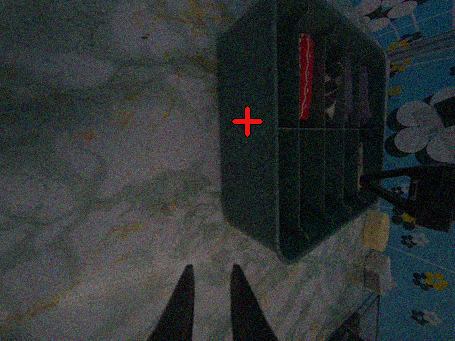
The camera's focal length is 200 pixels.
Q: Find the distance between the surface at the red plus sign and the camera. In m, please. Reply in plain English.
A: The surface at the red plus sign sits 0.186 metres from the camera.
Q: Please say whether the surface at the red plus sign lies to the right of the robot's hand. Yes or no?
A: yes
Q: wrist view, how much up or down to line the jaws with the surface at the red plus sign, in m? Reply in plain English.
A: In the end effector frame, the vertical misalignment between the approach axis and the surface at the red plus sign is 0.036 metres up.
